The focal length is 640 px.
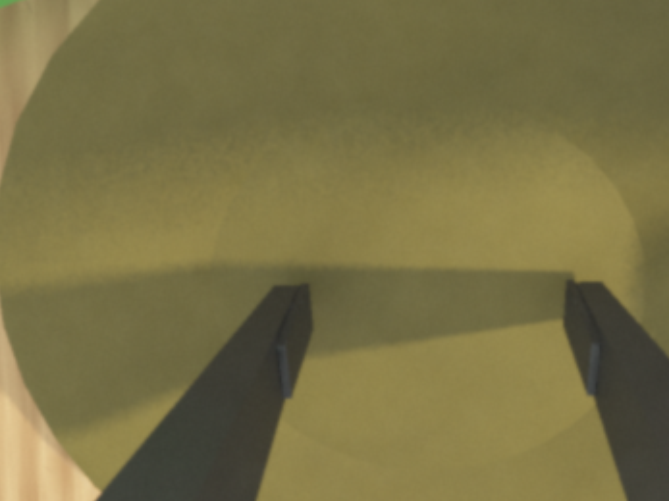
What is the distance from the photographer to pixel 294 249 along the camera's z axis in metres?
0.146

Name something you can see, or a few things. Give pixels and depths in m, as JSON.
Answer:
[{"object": "plate", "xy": [428, 207], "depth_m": 0.137}]

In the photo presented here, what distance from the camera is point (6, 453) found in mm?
193

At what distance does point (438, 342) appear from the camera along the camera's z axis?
0.152 meters

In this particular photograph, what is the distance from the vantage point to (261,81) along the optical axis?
12.4 centimetres

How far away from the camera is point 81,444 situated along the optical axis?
0.525 ft

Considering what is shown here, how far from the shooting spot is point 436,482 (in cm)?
17.0

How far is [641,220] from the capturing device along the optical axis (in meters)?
0.130
